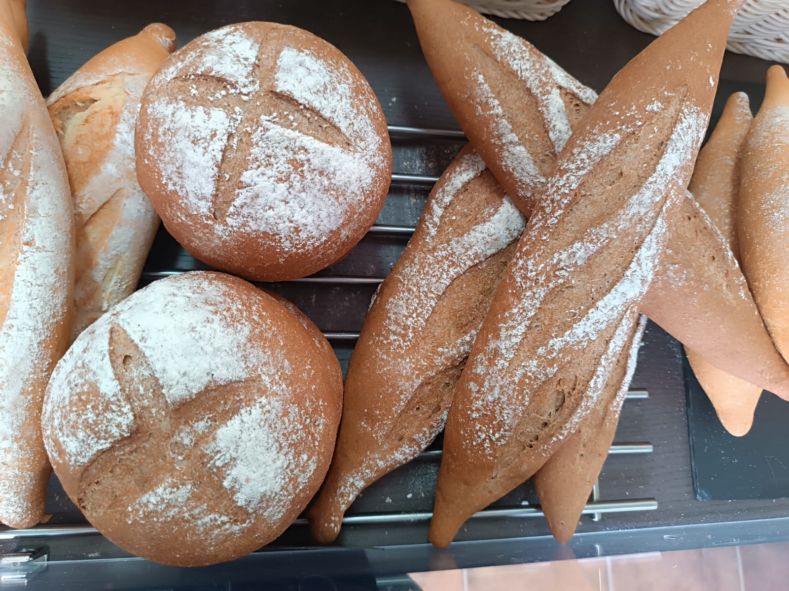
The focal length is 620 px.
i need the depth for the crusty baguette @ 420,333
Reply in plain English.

That's 41.0 cm.

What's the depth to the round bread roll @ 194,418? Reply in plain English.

Estimated at 33.9 cm.

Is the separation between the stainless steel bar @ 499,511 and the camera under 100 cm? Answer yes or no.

yes

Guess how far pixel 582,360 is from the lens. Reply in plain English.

Roughly 38.1 cm from the viewpoint.

